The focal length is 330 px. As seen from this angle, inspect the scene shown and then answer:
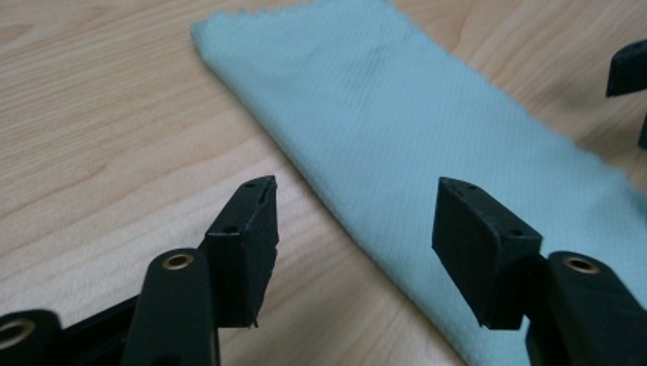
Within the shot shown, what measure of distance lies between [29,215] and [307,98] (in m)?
0.120

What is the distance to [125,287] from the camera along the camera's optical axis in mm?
111

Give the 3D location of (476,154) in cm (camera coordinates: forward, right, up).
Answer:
(16.3, 7.5, 1.4)

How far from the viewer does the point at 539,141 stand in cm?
17.4

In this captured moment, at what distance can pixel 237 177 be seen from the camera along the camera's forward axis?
0.137m

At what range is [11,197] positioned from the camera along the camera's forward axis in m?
0.119

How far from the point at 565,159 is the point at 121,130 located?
0.698ft

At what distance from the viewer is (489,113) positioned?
0.585 ft

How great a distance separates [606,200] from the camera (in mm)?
157

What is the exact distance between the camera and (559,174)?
0.163 meters

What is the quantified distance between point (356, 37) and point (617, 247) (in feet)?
0.537

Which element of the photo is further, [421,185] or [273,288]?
[421,185]

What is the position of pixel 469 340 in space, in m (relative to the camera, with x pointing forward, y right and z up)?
(0.102, 0.045, -0.049)

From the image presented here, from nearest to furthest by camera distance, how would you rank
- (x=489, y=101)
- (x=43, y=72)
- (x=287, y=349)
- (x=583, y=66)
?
(x=287, y=349) → (x=43, y=72) → (x=489, y=101) → (x=583, y=66)

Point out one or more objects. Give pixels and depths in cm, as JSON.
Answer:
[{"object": "cloth", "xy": [426, 130], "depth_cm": 16.5}]

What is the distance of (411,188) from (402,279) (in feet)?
0.138

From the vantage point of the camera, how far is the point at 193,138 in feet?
0.471

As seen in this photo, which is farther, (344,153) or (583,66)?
(583,66)
